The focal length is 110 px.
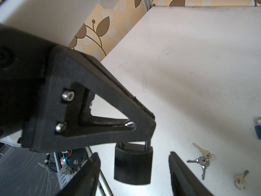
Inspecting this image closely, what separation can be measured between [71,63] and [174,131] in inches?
11.35

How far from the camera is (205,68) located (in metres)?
0.33

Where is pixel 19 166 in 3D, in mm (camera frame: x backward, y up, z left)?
(-481, -265, 460)

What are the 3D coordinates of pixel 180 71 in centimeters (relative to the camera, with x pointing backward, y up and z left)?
(-36.3, 8.4, -16.9)

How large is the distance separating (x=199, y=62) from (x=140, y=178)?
0.38 m

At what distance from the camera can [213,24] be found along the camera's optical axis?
394 mm

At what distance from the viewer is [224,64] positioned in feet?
1.01

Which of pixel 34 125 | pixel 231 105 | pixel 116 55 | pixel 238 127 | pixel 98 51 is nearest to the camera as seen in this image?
pixel 34 125

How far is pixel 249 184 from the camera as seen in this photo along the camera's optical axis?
0.635 feet

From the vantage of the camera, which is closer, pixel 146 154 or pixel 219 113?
pixel 146 154

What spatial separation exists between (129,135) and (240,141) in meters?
0.28

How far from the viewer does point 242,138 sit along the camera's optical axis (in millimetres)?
224

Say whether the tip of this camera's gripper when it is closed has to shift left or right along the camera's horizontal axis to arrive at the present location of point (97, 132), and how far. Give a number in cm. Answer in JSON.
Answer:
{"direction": "left", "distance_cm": 2.6}

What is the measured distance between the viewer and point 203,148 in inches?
9.68

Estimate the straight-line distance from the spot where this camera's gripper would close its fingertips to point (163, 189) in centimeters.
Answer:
21.9

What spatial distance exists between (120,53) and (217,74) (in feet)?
1.40

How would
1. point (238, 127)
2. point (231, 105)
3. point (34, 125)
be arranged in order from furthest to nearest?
point (231, 105), point (238, 127), point (34, 125)

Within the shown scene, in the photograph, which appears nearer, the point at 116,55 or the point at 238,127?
the point at 238,127

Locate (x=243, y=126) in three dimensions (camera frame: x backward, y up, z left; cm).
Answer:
(-23.1, -6.0, -24.8)

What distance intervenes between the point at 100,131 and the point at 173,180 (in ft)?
0.21

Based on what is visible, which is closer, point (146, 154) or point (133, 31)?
point (146, 154)

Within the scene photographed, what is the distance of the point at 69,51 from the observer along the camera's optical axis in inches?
2.55

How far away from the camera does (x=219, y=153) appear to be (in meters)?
0.23

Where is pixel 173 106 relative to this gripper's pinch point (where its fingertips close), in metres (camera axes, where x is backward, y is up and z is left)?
(-0.223, 0.025, -0.126)

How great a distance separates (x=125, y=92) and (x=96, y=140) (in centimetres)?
3.9

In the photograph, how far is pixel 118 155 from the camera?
0.09 meters

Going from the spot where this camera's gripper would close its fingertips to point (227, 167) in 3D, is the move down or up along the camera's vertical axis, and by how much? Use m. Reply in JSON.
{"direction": "down", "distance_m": 0.083}
